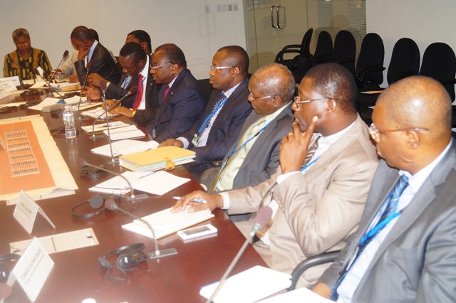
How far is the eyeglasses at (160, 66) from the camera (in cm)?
350.0
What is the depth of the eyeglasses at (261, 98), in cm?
244.7
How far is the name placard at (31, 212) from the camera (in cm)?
199.5
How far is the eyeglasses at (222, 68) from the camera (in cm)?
298.7
